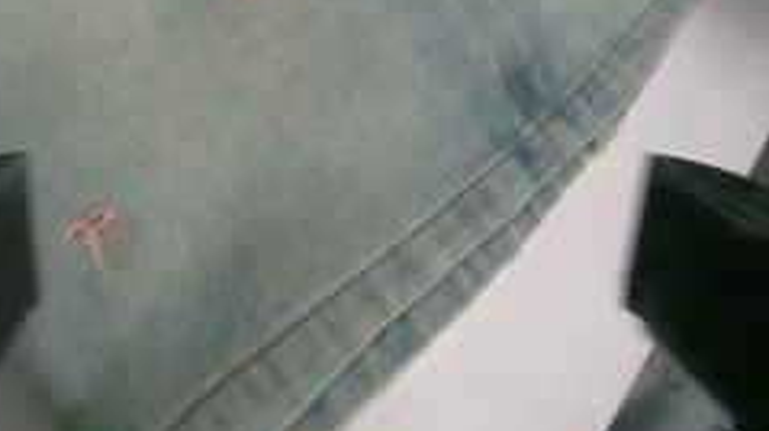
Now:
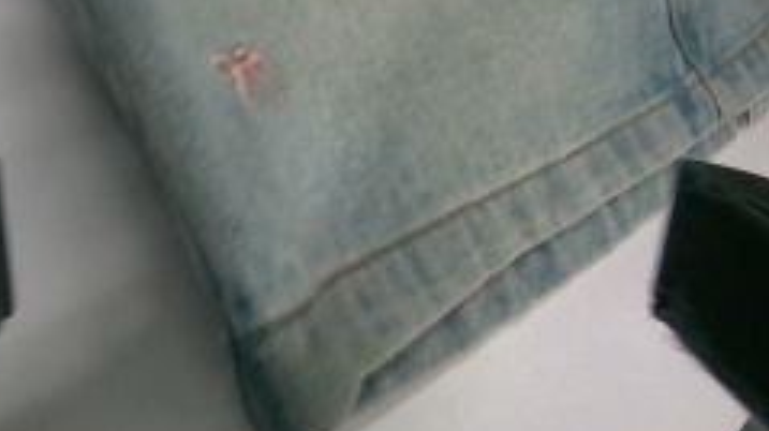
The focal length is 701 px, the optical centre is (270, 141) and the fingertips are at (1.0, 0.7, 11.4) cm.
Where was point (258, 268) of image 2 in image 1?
[111, 429]
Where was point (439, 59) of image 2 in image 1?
[282, 174]
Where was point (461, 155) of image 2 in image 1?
[309, 261]
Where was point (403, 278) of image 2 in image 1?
[261, 388]
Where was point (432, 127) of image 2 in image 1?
[280, 240]
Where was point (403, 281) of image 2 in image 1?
[261, 392]
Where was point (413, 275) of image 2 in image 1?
[270, 383]
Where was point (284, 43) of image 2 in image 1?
[138, 190]
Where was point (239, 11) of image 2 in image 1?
[94, 170]
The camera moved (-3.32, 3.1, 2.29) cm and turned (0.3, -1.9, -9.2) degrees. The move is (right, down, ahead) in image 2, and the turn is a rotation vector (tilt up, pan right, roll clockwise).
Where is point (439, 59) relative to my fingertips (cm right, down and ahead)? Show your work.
Same point in image 1: (282, 174)
Lens distortion: small
Corrected for the turn = (282, 174) rotated by (-0.3, 1.9, 9.2) degrees = (299, 181)
Shift in x = 299 − 439 = -140 px
Pixels from centre = 299 − 270 = 29 px
Depth = (focal length × move right − pixels from centre × move ahead) / shift = (701 × (-3.32) − 29 × 2.29) / (-140) = (-2327.32 − 66.41) / (-140) = -2393.73 / (-140) = 17.1 cm
Right of the camera = (x − centre x) × depth / focal length = (439 − 270) × 17.1 / 701 = 4.1 cm
Down from the camera = (y − centre y) × depth / focal length = (59 − 141) × 17.1 / 701 = -2.0 cm
From the fingertips = (right, down, depth) − fingertips = (4.1, -2.0, 17.1) − (1.0, 0.7, 11.4) = (3.1, -2.7, 5.7) cm
Between the fingers? no
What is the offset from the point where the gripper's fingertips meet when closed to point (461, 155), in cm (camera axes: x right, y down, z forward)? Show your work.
Same point in image 1: (309, 261)
Lens distortion: small
Corrected for the turn = (309, 261) rotated by (-0.3, 1.9, 9.2) degrees = (312, 272)
Shift in x = 312 − 461 = -149 px
Pixels from centre = 312 − 270 = 42 px
Depth = (focal length × move right − pixels from centre × move ahead) / shift = (701 × (-3.32) − 42 × 2.29) / (-149) = (-2327.32 − 96.18) / (-149) = -2423.5 / (-149) = 16.3 cm
Right of the camera = (x − centre x) × depth / focal length = (461 − 270) × 16.3 / 701 = 4.4 cm
Down from the camera = (y − centre y) × depth / focal length = (155 − 141) × 16.3 / 701 = 0.3 cm
From the fingertips = (right, down, depth) − fingertips = (4.4, 0.3, 16.3) − (1.0, 0.7, 11.4) = (3.4, -0.4, 4.9) cm
Between the fingers? no
